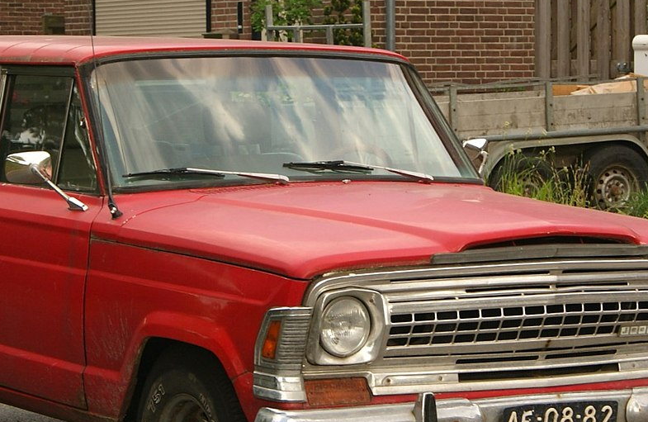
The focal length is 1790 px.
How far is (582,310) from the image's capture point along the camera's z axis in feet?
19.7

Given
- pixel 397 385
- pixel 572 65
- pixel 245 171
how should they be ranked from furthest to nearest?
pixel 572 65
pixel 245 171
pixel 397 385

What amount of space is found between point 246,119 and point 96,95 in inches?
23.3

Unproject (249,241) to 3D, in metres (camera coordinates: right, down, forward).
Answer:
(-0.24, 0.10, 5.84)

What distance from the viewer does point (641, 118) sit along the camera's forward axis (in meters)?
15.6

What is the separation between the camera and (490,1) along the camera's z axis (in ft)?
65.6

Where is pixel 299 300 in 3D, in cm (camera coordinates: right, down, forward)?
(-8, 28, 557)

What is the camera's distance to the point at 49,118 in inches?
281

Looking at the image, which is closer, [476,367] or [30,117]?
[476,367]

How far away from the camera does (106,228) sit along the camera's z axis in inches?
255

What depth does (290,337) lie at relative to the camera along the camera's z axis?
18.3 feet

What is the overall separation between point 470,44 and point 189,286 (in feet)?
46.6

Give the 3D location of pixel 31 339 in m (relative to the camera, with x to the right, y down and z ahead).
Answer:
(-1.11, 0.49, 6.84)

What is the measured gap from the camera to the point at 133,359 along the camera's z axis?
624cm

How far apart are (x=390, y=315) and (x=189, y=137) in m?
1.54

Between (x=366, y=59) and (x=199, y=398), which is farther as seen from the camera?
(x=366, y=59)

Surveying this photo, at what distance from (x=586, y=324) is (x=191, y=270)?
1339mm

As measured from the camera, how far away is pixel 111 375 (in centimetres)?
639

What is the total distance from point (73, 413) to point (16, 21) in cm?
2411

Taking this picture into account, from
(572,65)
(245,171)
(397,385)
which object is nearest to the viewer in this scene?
(397,385)

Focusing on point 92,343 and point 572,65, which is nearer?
point 92,343

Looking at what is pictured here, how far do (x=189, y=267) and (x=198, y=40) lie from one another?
1637mm

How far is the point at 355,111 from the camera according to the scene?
23.9 feet
